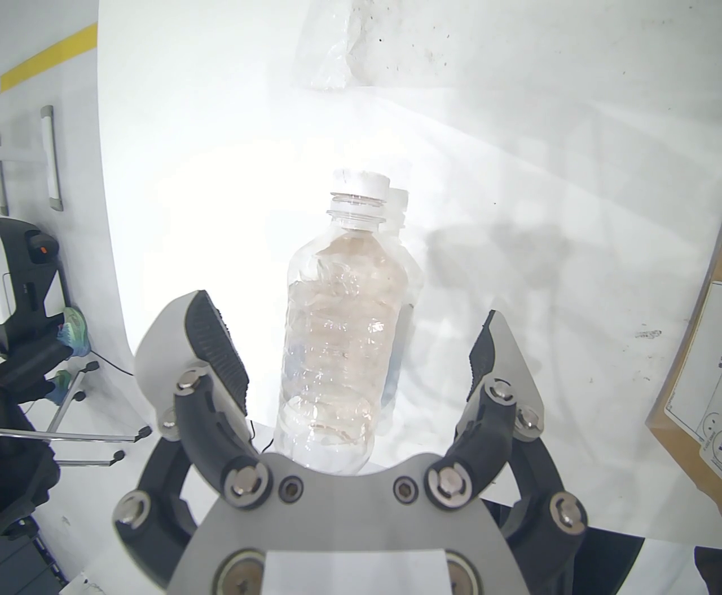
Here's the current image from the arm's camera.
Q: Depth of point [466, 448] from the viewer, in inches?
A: About 2.7 in
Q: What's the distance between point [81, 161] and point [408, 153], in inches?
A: About 62.5 in
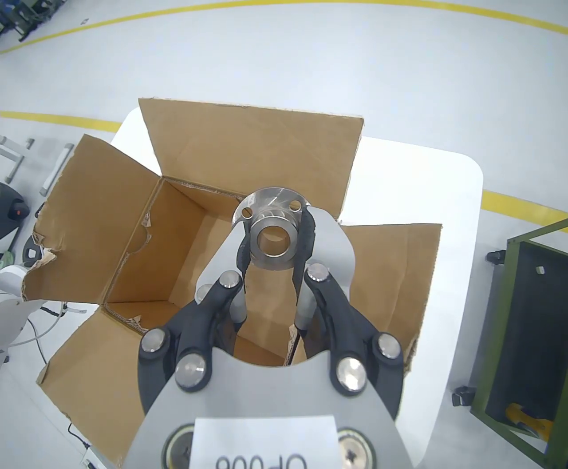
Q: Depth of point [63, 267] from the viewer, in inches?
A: About 10.7 in
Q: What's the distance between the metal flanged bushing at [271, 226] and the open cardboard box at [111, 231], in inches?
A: About 12.3 in
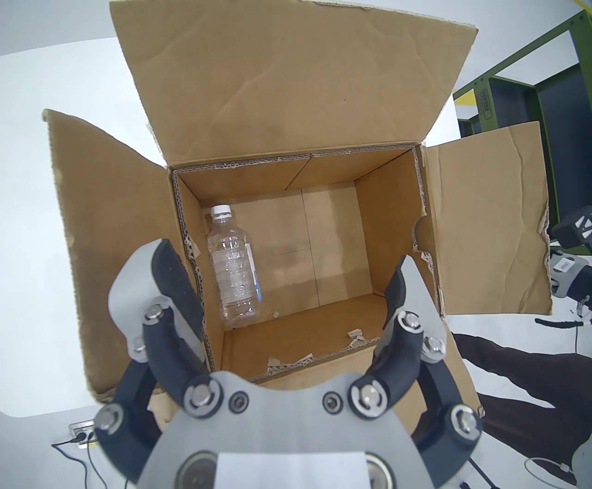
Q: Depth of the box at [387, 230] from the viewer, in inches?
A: About 14.2 in
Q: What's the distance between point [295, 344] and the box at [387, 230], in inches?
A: About 9.1 in
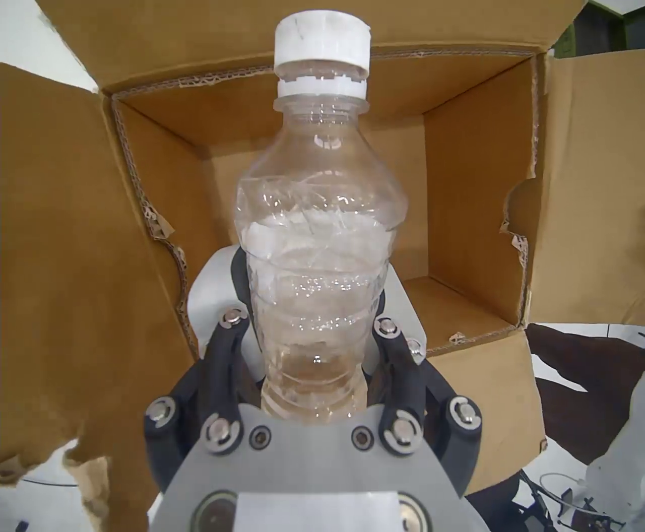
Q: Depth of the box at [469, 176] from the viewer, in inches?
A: About 9.6 in
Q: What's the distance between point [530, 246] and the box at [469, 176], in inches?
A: About 3.6 in
